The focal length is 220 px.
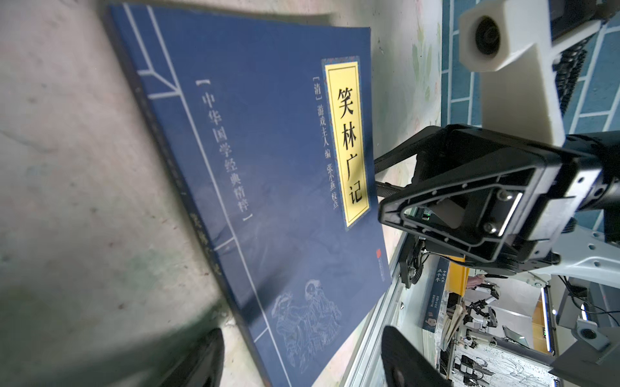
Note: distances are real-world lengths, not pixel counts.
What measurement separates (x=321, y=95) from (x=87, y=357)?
12.8 centimetres

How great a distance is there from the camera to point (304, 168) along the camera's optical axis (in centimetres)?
10.6

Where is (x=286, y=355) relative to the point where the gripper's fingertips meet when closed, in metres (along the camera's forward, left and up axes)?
(0.021, 0.007, -0.020)

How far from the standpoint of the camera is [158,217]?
0.244 feet

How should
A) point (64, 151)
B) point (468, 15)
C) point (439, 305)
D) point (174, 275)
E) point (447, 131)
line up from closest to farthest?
1. point (64, 151)
2. point (174, 275)
3. point (468, 15)
4. point (447, 131)
5. point (439, 305)

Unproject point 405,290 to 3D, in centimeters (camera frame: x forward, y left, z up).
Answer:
(35.2, -16.8, -11.9)

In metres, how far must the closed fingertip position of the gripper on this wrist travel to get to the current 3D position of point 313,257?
0.04

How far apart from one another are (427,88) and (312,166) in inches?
13.62

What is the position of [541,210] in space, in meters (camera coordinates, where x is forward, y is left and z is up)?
(0.117, -0.130, 0.001)

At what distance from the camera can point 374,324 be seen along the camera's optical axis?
0.26 meters

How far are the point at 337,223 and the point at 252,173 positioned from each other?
64 mm

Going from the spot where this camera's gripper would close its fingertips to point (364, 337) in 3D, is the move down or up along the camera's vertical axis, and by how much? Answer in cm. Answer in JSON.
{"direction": "down", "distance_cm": 7.8}

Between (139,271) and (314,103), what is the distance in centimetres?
9.6

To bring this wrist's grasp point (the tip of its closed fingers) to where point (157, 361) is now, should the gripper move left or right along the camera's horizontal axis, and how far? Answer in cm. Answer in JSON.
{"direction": "left", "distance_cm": 5.1}

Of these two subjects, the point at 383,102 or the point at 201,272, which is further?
the point at 383,102

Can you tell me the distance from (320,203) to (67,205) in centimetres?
9.4

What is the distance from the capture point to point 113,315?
0.07 meters

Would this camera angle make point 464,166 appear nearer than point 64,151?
No

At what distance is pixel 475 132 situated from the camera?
0.15m

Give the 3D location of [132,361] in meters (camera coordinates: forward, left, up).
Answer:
(0.072, 0.057, -0.047)

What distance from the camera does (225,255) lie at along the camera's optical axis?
0.08m

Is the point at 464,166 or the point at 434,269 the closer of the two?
the point at 464,166

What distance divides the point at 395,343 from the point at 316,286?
0.166 ft

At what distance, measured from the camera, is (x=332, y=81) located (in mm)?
113

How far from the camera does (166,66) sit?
64mm

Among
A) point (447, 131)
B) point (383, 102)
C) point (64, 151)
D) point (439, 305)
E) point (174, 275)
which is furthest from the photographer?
point (439, 305)

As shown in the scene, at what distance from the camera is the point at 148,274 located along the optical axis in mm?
74
